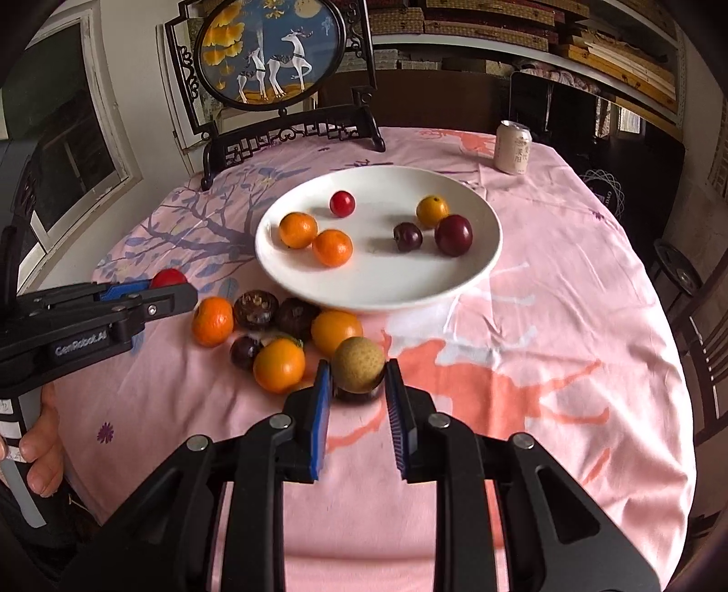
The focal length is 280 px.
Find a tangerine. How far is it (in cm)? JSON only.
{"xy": [332, 245], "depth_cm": 25.0}
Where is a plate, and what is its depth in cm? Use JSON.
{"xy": [380, 278], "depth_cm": 25.3}
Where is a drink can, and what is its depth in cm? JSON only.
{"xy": [514, 140], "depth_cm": 35.9}
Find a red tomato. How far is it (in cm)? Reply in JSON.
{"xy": [170, 276], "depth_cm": 15.3}
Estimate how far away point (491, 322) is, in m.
0.215
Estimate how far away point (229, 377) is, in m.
0.204
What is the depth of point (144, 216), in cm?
102.2
